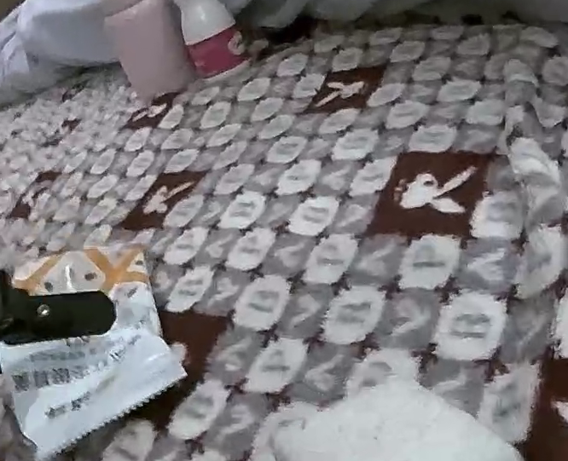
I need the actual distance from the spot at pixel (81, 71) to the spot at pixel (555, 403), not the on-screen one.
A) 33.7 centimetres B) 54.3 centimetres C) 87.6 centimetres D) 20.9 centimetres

C

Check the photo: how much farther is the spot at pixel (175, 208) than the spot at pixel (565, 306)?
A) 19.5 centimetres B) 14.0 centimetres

A

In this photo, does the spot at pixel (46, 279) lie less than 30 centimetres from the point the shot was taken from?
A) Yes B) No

A

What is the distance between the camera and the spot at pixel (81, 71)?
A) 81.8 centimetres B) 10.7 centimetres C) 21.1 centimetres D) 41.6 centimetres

A

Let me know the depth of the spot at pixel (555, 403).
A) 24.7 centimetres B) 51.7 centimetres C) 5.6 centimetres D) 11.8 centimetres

D

